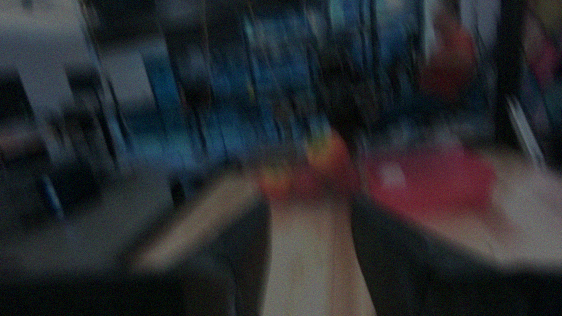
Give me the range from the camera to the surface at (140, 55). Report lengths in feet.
15.1 feet.
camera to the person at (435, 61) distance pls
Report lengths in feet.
6.6 feet.
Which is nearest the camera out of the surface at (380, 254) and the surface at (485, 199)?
The surface at (380, 254).
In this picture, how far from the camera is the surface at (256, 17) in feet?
13.7 feet.
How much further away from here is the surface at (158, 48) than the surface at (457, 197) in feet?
13.4 feet.
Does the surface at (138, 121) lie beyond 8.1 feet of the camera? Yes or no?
Yes.
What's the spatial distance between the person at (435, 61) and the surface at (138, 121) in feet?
16.1 feet.
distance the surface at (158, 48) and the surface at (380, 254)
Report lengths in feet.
17.1 feet.
